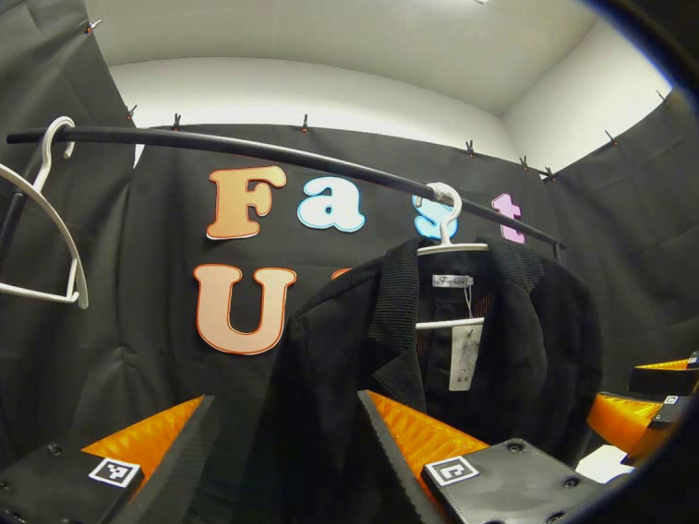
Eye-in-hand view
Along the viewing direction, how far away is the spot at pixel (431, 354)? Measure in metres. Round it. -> Maybe 0.34 m.
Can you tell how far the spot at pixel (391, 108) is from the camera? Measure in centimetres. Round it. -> 178 cm, roughly.
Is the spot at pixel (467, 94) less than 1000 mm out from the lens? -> no
